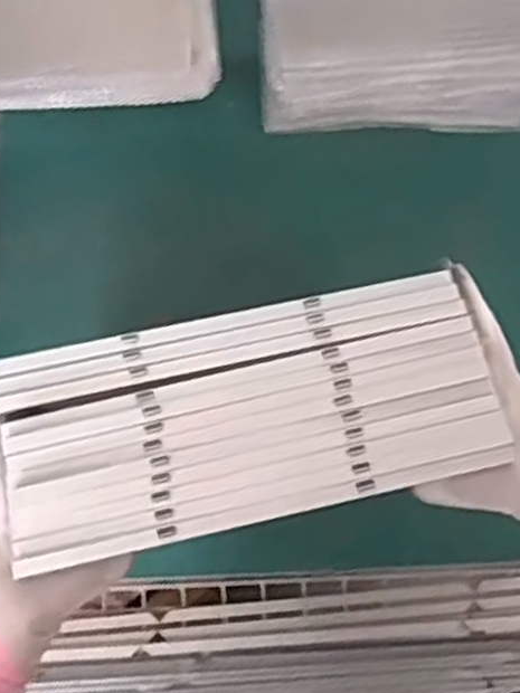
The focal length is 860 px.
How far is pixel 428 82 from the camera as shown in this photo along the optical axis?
86.9cm

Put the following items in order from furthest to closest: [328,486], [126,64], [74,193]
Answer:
[74,193], [126,64], [328,486]

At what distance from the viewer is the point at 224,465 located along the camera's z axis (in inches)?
19.25

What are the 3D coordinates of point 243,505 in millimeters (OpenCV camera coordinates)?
(-9, 85, 482)

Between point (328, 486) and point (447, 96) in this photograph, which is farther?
point (447, 96)

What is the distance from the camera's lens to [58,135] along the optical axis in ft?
2.98

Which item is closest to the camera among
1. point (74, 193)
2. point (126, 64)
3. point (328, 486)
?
point (328, 486)

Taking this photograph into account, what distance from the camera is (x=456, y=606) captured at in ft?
3.10

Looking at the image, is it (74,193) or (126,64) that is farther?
(74,193)

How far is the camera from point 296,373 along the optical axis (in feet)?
1.64

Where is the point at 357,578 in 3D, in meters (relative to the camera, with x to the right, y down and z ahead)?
(0.104, 0.245, 0.963)

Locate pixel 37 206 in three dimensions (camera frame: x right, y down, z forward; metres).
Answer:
(-0.242, -0.153, 0.915)

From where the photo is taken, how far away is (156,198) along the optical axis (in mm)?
956

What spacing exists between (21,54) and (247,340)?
1.648 ft

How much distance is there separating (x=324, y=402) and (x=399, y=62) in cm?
49.6

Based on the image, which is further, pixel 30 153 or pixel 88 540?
pixel 30 153

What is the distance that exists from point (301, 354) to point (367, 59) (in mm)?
464

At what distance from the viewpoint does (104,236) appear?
947 millimetres

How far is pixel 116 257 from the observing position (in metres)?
0.96

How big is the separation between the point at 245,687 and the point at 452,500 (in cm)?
52.7

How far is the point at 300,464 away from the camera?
0.49m

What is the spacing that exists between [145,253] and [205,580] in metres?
0.36

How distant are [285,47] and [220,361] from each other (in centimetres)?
46.0
